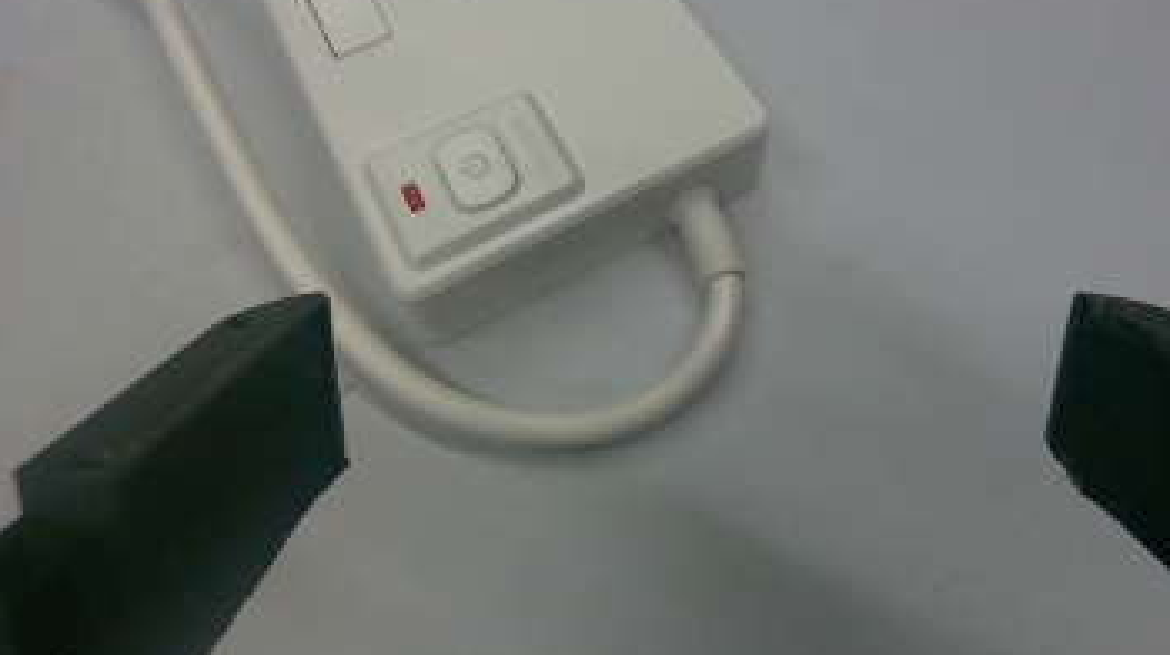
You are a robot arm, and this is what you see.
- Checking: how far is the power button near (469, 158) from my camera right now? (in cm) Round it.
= 15
